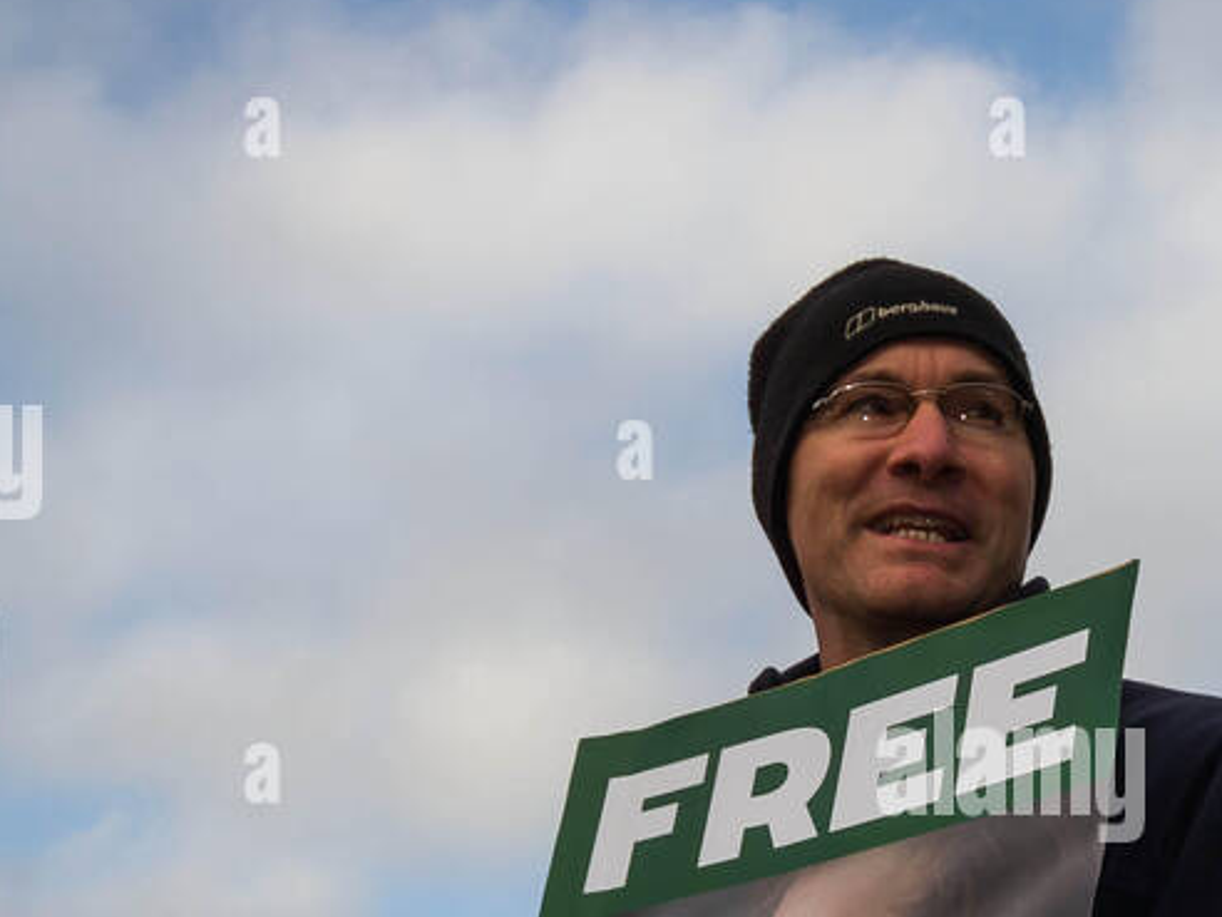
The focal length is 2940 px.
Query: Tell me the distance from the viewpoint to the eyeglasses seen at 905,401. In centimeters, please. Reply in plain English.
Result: From the viewpoint of this photo, the eyeglasses seen at 905,401 is 190.4 centimeters away.
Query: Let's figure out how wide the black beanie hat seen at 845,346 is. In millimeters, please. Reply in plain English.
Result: The true width of the black beanie hat seen at 845,346 is 178 millimeters.
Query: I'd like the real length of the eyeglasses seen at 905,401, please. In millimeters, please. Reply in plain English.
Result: A ruler laid along the eyeglasses seen at 905,401 would read about 143 millimeters.
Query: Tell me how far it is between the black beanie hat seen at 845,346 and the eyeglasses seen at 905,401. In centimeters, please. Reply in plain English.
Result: The vector from the black beanie hat seen at 845,346 to the eyeglasses seen at 905,401 has a length of 7.4 centimeters.
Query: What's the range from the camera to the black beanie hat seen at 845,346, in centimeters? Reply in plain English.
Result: Seen from the camera, the black beanie hat seen at 845,346 lies at a depth of 194.7 centimeters.
